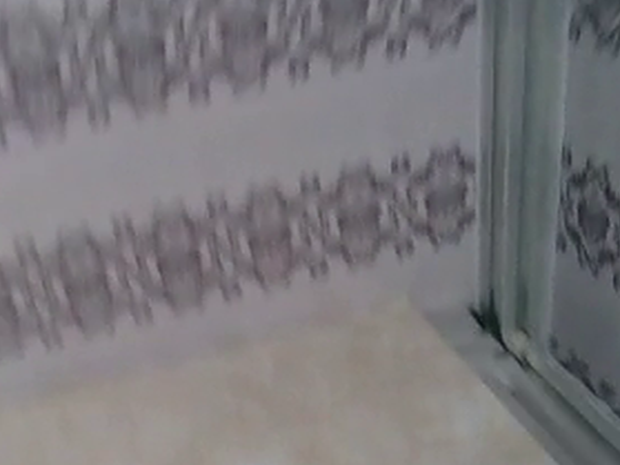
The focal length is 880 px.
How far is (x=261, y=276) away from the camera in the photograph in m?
0.57

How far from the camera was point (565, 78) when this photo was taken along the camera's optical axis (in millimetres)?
539

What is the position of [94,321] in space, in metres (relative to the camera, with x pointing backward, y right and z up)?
(-0.545, -0.137, -0.056)

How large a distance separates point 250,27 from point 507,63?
157 mm

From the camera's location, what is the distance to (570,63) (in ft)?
1.74

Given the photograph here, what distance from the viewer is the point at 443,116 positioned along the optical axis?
1.877 ft

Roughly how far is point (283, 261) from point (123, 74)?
15.9cm

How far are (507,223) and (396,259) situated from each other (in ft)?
0.24

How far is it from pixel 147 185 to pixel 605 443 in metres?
0.30

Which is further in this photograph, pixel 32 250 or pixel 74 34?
pixel 32 250

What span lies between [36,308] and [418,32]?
284 mm

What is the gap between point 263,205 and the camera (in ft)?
1.82

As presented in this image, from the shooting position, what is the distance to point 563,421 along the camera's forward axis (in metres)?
0.52

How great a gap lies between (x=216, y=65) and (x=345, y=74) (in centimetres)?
7.9

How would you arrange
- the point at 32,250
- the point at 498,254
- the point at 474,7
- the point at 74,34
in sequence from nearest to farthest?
the point at 74,34 → the point at 32,250 → the point at 474,7 → the point at 498,254

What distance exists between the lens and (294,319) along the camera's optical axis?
593mm

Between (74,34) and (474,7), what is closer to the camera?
(74,34)

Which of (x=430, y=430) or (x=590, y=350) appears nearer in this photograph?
(x=430, y=430)

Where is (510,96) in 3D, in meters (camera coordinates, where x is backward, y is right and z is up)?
(-0.560, 0.118, 0.080)

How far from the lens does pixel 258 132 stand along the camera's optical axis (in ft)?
1.75

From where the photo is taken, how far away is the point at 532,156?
1.861 ft

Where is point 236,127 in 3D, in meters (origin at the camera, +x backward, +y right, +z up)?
(-0.529, -0.045, 0.061)

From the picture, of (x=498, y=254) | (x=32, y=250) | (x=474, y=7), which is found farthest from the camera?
(x=498, y=254)
